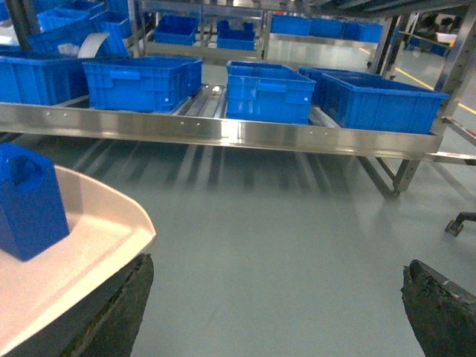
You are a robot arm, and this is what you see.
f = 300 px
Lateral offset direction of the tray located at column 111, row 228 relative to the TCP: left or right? left
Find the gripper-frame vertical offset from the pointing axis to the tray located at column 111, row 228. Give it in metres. down 0.110 metres
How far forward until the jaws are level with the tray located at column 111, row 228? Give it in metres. 0.149 metres
